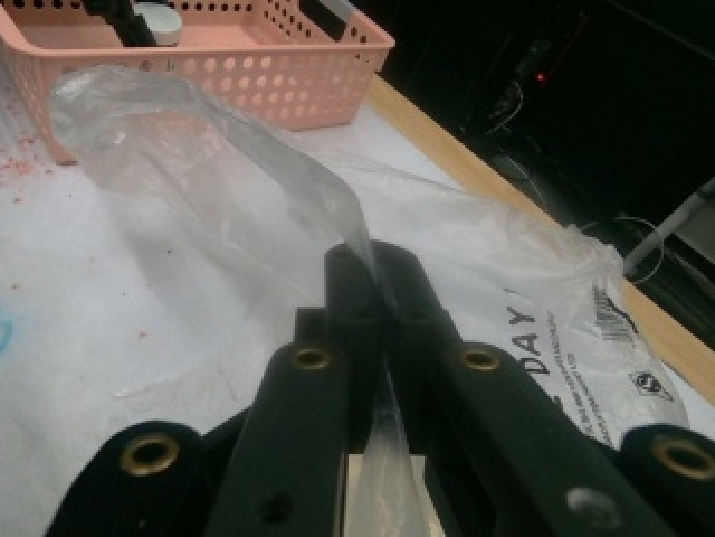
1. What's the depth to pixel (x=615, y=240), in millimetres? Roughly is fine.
1657 mm
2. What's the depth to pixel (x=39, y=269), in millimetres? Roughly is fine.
258 mm
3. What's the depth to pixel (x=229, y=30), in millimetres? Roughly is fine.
524 mm
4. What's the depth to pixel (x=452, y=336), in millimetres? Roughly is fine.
83 mm
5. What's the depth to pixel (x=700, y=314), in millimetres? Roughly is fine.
1694 mm
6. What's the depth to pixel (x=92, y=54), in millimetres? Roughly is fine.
268 mm
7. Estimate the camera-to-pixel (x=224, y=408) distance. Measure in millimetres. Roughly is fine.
240 mm
